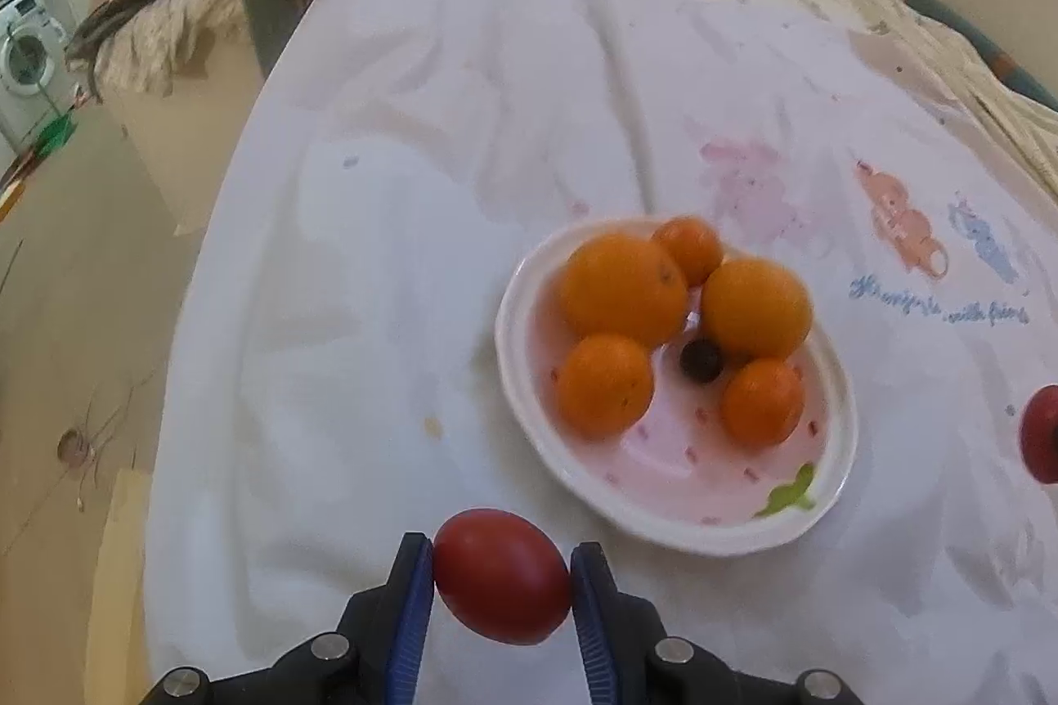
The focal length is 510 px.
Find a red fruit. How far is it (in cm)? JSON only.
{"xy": [500, 589], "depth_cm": 11.3}
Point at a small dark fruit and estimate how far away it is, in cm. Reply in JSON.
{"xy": [701, 359], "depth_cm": 24.3}
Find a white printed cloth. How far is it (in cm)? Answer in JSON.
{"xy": [415, 148], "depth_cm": 28.3}
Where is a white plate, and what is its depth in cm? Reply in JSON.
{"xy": [667, 507], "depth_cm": 21.2}
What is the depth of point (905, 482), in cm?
21.9
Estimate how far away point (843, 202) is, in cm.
31.7
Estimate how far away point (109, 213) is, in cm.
100.1
